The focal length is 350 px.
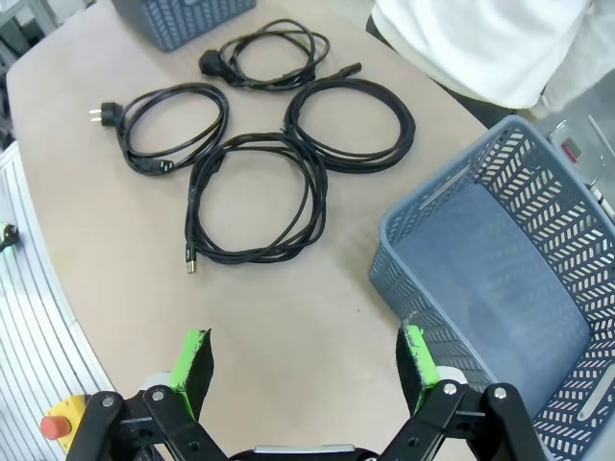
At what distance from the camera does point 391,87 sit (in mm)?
469

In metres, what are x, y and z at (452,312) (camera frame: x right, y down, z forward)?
(0.162, 0.082, 0.361)

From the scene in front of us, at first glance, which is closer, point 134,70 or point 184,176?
point 184,176

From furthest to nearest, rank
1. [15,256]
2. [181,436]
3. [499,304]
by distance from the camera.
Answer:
[15,256], [499,304], [181,436]

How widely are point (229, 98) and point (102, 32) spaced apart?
391 mm

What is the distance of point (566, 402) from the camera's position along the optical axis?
0.28 metres

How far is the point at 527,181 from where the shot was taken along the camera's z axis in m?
0.34

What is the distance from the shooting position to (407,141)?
1.393 ft

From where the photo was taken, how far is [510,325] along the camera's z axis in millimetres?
354

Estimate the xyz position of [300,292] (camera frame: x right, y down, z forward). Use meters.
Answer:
(-0.008, 0.058, 0.373)

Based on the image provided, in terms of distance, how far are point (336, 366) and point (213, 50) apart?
0.46 meters

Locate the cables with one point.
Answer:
(319, 191)

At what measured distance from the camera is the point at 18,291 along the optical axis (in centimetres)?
50.5

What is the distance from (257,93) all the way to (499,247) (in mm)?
386

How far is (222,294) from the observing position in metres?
0.37

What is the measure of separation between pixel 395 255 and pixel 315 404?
0.616 feet

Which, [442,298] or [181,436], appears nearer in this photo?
[181,436]

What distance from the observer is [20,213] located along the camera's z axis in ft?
1.82
